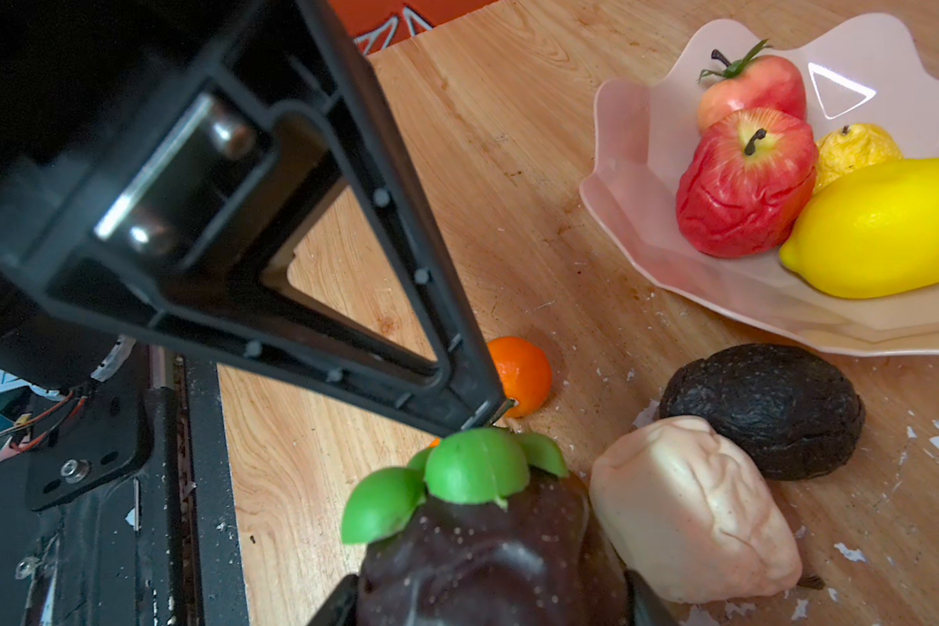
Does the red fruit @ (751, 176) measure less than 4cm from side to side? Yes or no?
no
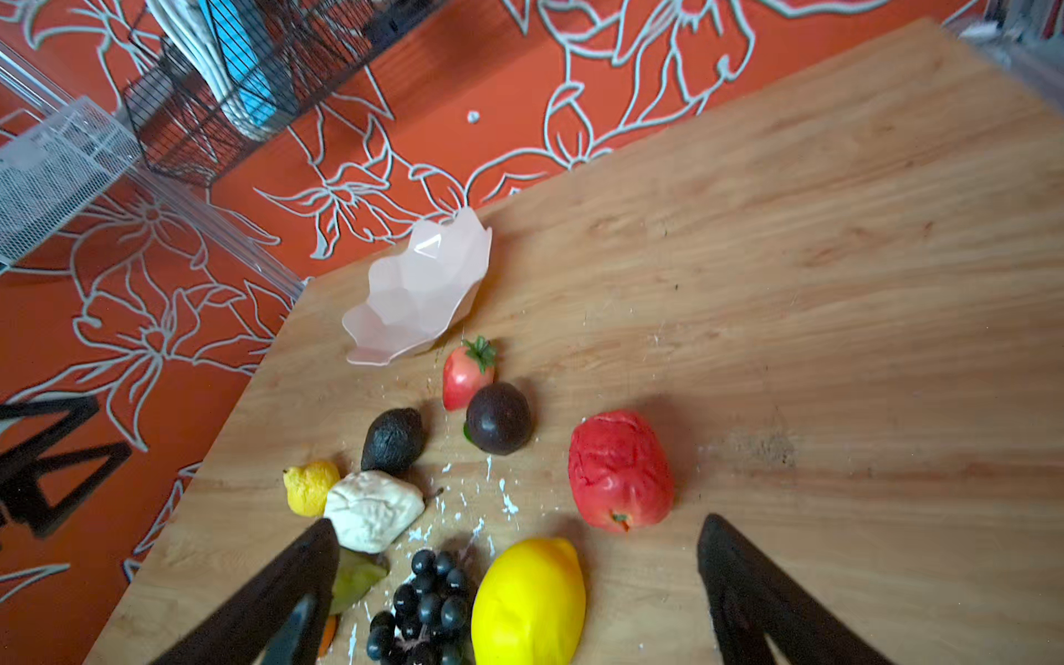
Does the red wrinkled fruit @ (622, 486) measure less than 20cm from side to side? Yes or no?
yes
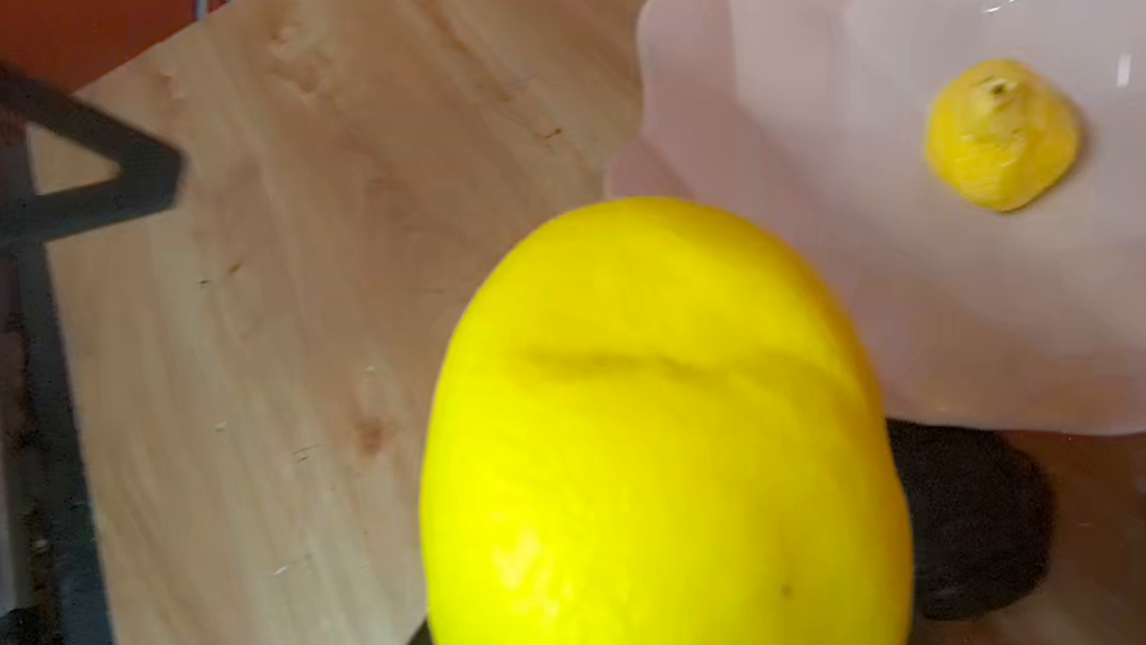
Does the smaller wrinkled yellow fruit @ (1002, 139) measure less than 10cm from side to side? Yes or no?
yes
